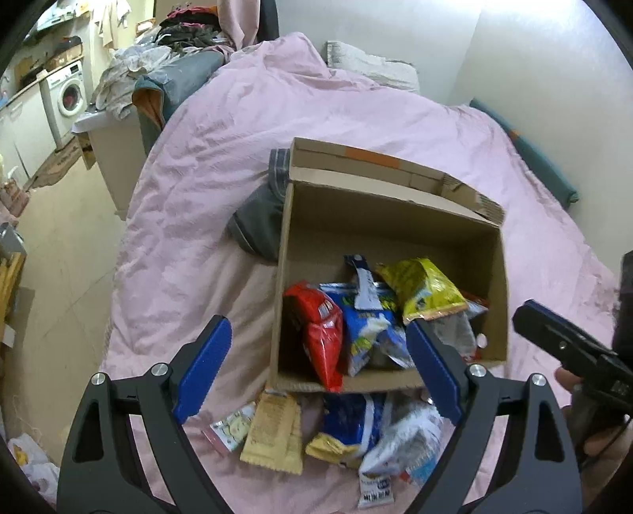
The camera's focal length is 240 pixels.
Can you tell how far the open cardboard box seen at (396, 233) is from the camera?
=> Roughly 0.317 m.
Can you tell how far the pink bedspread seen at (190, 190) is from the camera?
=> Roughly 0.349 m.
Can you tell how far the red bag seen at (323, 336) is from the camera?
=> Roughly 0.198 m.
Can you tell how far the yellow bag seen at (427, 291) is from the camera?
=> Roughly 0.252 m.
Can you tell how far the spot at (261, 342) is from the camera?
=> Roughly 0.265 m.
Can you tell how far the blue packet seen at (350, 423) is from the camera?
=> Roughly 0.199 m.
